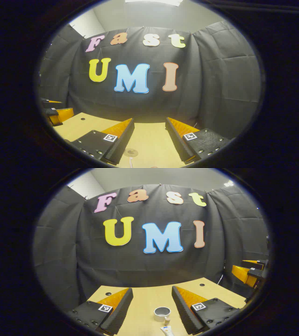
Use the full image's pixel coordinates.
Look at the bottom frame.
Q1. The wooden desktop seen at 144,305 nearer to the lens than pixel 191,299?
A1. No

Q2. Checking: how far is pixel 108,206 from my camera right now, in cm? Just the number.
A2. 67.4

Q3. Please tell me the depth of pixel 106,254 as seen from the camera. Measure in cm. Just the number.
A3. 73.8

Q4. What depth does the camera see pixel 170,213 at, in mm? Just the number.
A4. 696

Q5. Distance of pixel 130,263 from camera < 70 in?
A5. Yes

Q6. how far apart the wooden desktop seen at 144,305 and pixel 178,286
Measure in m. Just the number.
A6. 0.403

